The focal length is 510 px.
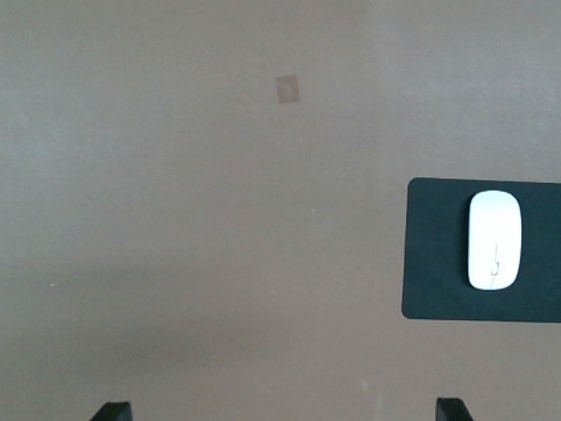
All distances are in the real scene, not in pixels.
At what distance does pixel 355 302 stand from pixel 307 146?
0.612 feet

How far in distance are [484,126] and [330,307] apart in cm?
27.1

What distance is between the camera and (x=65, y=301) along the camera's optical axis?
0.604 metres

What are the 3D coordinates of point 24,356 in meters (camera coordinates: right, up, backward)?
(-0.295, -0.169, -0.611)

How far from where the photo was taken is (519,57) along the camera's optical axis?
555 millimetres

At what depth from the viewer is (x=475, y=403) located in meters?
0.587

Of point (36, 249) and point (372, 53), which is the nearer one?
point (372, 53)

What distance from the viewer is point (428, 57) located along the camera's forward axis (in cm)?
56.1

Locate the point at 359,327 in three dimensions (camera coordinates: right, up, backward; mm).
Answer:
(92, -136, -588)

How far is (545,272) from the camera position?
1.875ft

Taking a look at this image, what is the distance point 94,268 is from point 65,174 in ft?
0.363

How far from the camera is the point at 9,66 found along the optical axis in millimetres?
587

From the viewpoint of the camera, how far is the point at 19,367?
2.009ft

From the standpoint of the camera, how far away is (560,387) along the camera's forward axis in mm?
580

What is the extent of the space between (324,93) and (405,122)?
96 mm

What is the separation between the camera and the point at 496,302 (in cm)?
57.7

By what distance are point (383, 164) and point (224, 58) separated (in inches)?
8.34

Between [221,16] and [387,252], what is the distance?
12.61 inches

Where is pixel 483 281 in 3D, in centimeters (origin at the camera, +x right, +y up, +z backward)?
(23.3, -8.1, -56.9)

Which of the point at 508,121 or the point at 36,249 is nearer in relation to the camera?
the point at 508,121
